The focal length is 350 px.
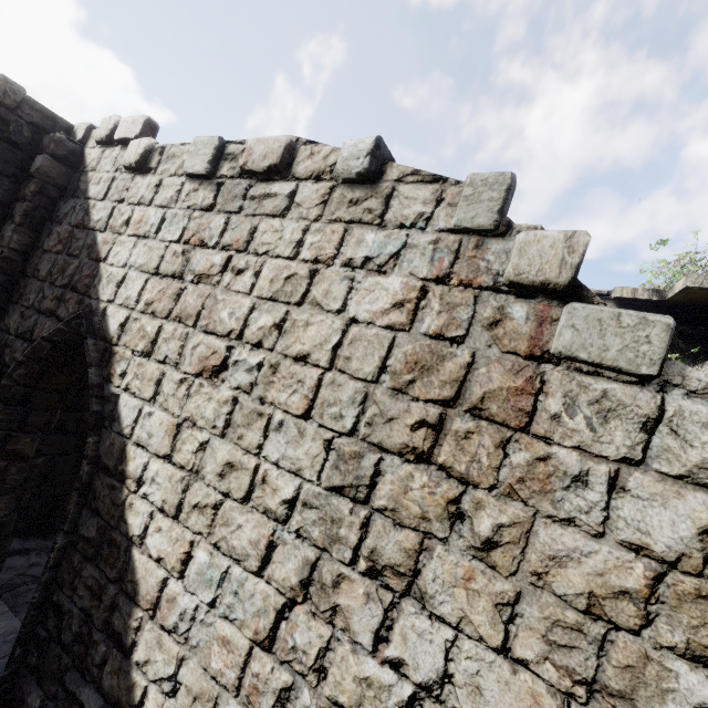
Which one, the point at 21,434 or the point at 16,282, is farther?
the point at 16,282

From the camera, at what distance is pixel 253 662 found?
8.56 feet

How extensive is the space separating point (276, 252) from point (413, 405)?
1929 mm

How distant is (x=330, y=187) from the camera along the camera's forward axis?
3.24m

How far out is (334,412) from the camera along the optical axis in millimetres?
2701

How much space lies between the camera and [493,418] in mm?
2234

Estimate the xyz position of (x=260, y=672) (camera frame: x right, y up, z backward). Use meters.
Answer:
(-0.68, -2.31, -2.57)

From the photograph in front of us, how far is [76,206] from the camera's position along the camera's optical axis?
16.1 feet

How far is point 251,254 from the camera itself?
135 inches

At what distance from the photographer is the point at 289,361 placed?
2941 millimetres

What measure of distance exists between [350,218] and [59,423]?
6.68 metres

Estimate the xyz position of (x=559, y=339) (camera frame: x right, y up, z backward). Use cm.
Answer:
(126, 9, -218)

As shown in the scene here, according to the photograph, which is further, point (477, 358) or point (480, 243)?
point (480, 243)

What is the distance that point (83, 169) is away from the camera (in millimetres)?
5133

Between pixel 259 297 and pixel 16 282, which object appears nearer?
pixel 259 297

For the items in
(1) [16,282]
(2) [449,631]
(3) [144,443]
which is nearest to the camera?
(2) [449,631]

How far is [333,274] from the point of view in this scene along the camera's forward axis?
3.00 meters

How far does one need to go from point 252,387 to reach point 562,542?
243cm

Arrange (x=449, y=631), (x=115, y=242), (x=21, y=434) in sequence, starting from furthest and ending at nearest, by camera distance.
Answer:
(x=21, y=434), (x=115, y=242), (x=449, y=631)

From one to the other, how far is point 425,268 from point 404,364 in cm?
76

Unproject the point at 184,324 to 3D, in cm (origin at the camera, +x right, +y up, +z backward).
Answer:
(-169, 29, -353)

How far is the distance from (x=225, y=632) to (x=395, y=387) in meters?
2.33

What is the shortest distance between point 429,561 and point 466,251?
2125mm
